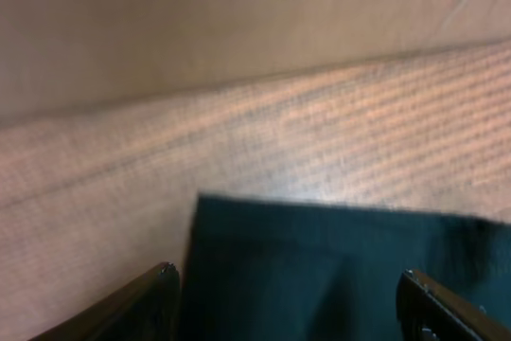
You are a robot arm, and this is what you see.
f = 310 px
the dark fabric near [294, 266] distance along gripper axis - 3 centimetres
